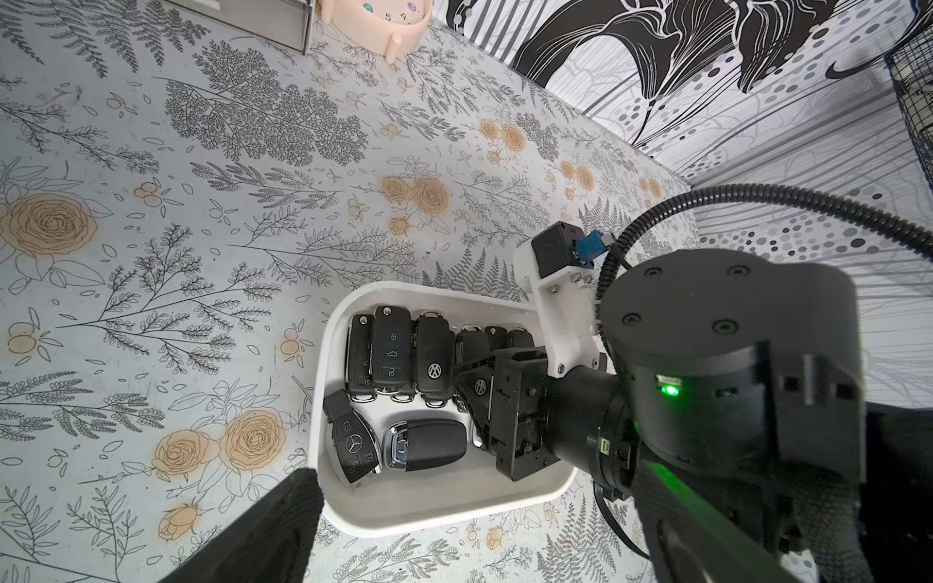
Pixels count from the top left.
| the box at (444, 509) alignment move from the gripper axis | Left 2.1 cm, down 16.1 cm |
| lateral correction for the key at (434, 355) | Left |
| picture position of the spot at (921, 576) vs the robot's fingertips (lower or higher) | Lower |
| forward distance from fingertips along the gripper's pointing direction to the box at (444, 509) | 9.0 cm |
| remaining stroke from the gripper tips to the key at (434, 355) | 17.7 cm |
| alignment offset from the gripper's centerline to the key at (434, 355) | Left 3.3 cm, down 9.1 cm |
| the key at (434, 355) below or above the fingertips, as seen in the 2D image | Above |
